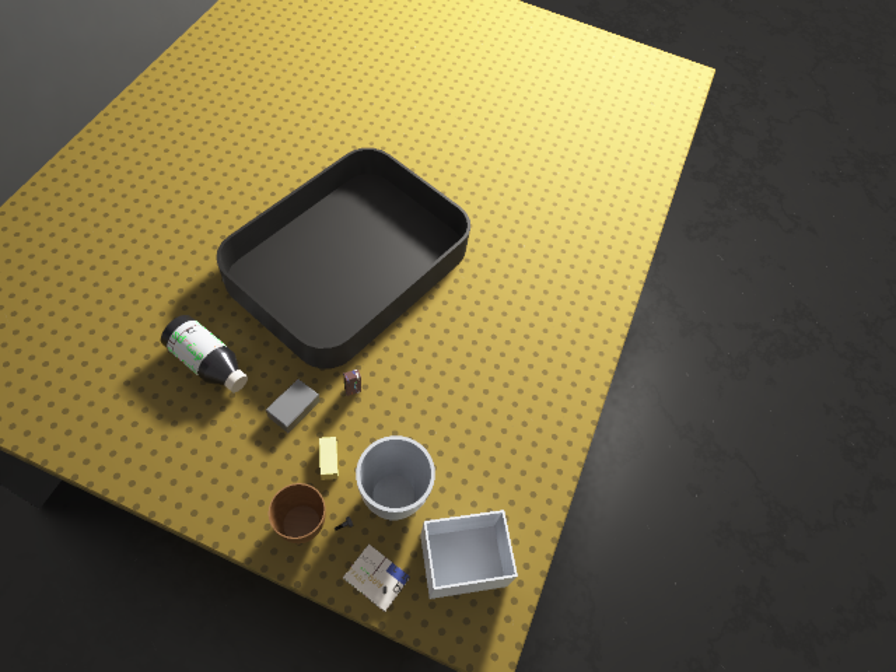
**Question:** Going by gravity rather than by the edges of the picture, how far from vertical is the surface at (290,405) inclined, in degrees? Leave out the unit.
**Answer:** 90

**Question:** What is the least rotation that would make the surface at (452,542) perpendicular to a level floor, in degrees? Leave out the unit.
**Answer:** 90

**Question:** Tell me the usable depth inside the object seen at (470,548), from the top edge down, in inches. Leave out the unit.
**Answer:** 3

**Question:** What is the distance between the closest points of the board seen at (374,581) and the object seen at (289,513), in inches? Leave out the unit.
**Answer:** 2

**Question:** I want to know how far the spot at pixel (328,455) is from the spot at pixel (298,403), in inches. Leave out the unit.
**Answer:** 3

